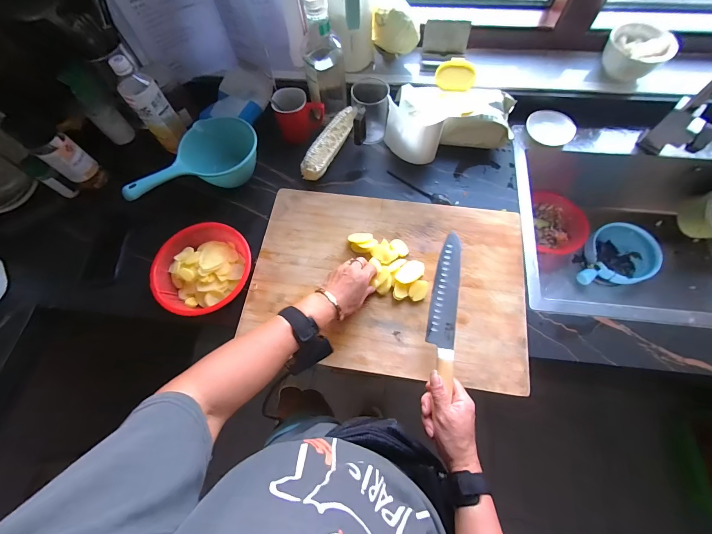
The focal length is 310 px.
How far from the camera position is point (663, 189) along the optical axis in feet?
2.552

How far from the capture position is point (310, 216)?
0.626 meters

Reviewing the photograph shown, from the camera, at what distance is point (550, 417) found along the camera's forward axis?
5.990ft

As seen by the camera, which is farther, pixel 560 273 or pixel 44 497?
pixel 560 273

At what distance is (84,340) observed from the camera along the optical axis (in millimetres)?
590

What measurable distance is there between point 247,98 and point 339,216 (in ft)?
1.241

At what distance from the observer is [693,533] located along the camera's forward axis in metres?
1.095

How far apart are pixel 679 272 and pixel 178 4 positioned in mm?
1364

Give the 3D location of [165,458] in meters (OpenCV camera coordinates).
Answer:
(-0.146, 0.147, 0.236)

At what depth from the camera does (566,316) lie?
55.2 centimetres

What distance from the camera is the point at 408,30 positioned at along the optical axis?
2.170 ft

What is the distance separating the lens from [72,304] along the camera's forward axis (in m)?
0.597

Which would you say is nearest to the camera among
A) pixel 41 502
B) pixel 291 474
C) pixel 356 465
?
pixel 41 502

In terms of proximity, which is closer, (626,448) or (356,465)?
(356,465)

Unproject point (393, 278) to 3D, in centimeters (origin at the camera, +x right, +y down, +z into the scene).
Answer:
(6.8, 2.0, 55.4)

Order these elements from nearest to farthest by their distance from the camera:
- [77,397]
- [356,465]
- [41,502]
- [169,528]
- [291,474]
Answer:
1. [41,502]
2. [169,528]
3. [291,474]
4. [356,465]
5. [77,397]

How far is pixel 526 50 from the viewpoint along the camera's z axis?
0.753 meters

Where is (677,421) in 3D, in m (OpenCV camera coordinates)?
(1.215, 0.582, 1.162)

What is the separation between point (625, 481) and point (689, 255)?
3.853ft

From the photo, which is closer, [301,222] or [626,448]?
[301,222]

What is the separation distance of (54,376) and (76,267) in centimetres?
20.7

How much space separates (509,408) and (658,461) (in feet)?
2.696

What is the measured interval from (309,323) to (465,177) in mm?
480
